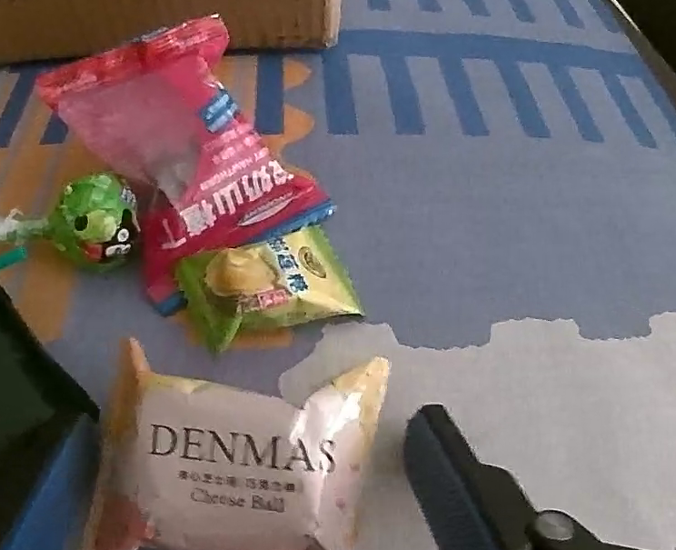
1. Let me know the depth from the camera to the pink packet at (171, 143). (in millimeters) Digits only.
133
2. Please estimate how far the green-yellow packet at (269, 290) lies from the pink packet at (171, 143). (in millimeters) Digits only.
45
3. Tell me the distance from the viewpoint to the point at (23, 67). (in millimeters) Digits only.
195
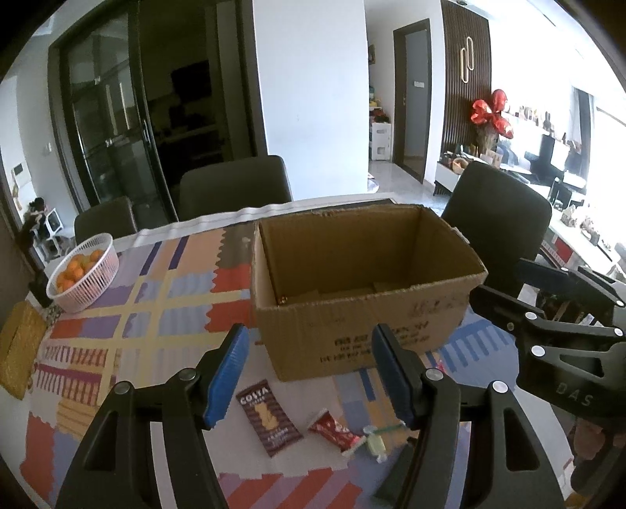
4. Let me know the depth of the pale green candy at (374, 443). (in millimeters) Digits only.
208
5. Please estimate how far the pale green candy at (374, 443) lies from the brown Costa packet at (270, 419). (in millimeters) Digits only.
122
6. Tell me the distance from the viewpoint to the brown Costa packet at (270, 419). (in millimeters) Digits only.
238
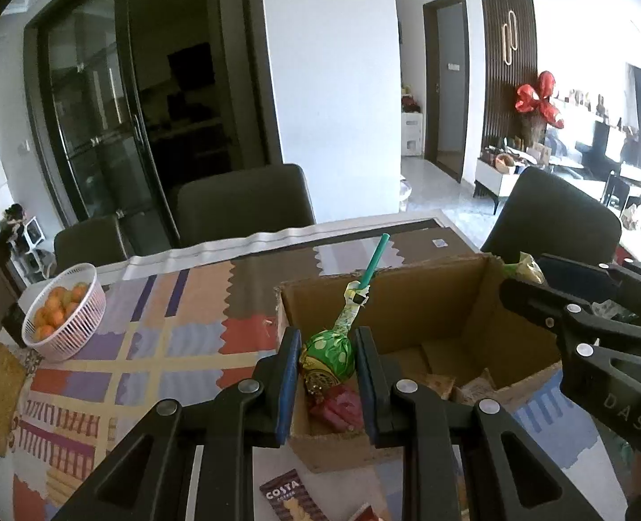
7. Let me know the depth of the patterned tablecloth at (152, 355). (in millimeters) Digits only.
369
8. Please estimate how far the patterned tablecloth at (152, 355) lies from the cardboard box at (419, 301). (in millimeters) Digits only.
409
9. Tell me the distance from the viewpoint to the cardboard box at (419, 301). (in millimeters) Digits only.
283
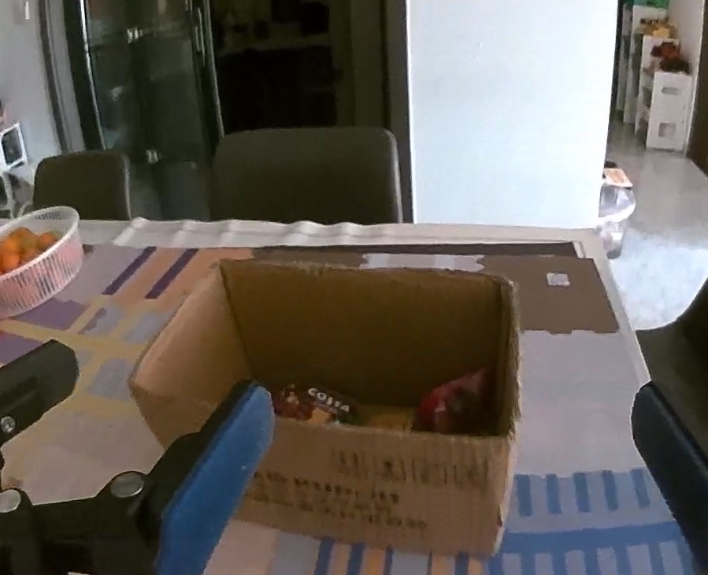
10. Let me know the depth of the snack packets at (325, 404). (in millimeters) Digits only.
409
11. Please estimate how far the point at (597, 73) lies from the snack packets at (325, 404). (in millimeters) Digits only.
1257
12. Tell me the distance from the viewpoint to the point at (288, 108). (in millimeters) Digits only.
1807
